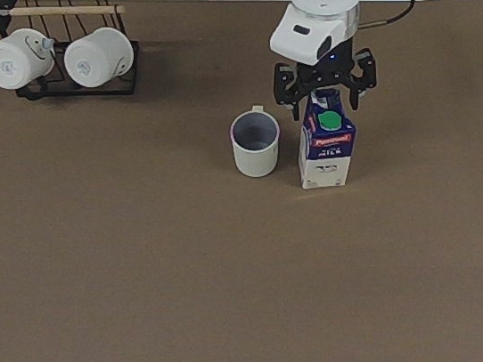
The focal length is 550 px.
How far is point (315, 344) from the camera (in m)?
0.820
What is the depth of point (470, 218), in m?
0.943
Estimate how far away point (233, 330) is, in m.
0.826
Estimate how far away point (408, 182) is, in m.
0.980
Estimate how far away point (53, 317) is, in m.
0.831
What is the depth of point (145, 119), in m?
1.047
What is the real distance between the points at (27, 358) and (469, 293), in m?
0.674
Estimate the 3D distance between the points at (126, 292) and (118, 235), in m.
0.098
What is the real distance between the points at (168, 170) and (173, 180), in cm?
2.4
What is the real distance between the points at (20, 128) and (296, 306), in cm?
60.9
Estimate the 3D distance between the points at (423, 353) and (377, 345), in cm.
6.8
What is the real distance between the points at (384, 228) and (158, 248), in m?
0.379
